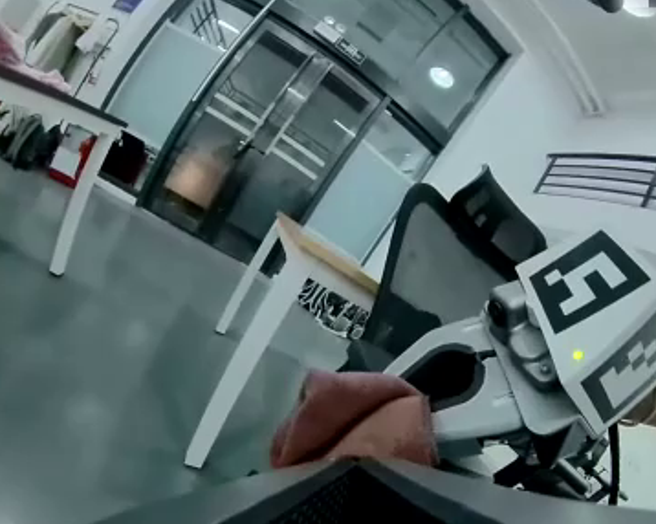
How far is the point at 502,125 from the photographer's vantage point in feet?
9.517

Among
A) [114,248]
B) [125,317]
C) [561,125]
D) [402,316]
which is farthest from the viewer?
[561,125]

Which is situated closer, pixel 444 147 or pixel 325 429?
pixel 325 429

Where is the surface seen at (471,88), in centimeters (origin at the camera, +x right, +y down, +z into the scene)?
(167.2, -221.3, 301.5)

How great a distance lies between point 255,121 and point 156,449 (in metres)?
2.864

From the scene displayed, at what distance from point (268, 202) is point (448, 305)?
2574 millimetres

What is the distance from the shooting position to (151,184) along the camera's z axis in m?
2.613

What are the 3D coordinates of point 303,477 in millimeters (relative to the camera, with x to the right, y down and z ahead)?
(-10, 71, 75)

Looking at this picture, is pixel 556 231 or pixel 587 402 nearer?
pixel 587 402

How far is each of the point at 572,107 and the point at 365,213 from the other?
3418mm

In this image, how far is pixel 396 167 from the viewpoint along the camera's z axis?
3.150 metres

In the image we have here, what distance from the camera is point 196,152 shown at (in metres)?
2.673

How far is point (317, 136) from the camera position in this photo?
2891 millimetres

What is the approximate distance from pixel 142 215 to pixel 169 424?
7.768 ft

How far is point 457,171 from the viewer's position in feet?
9.664

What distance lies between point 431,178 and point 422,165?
0.259 meters

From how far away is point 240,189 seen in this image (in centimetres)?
283.0

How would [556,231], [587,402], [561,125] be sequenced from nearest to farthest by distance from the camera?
1. [587,402]
2. [556,231]
3. [561,125]

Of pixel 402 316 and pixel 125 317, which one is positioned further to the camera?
pixel 125 317

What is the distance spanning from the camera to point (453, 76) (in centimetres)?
294.5

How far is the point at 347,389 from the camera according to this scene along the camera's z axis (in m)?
0.136

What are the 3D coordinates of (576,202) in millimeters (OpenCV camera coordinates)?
(2716, -819, 2465)

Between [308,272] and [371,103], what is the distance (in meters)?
2.951
